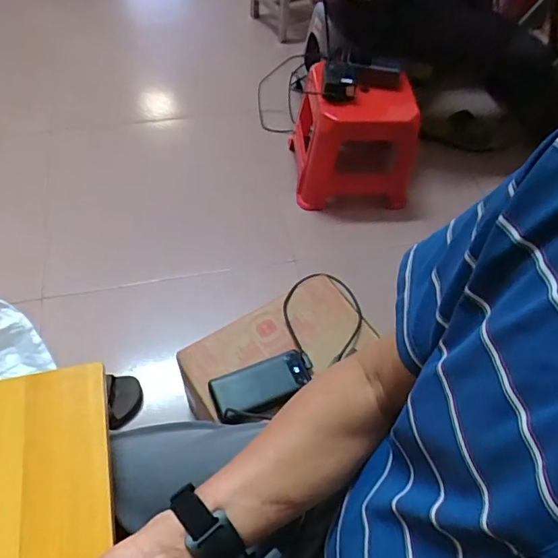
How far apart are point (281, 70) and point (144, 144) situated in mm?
439

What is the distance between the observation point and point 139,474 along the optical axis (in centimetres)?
49.7

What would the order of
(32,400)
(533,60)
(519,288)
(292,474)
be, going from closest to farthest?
(519,288), (292,474), (32,400), (533,60)

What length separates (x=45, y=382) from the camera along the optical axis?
48.9cm

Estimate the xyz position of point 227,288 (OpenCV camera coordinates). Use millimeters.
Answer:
(-123, 23, 1165)

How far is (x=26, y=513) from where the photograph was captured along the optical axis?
1.417 ft

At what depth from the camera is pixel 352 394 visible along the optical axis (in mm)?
422

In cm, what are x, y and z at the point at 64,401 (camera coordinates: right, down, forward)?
(-21.4, 12.2, 48.5)

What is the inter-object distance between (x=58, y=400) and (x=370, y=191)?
87.3cm

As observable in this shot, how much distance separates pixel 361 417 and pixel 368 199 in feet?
2.76

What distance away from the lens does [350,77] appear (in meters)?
1.04

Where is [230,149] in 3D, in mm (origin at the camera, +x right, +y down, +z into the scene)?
(-136, -367, 1377)

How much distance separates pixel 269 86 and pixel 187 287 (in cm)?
63.7

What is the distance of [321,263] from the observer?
1.18m

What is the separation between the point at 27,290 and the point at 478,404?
1577 millimetres

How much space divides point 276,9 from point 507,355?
144.5cm

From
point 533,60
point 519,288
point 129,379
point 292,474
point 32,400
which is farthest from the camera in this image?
point 533,60

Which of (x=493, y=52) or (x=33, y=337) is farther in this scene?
(x=493, y=52)

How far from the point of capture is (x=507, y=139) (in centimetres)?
137.2

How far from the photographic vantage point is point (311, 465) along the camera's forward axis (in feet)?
1.33

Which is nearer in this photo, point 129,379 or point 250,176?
point 129,379

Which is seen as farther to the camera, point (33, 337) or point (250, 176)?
point (250, 176)

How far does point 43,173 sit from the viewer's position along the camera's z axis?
1.41 metres
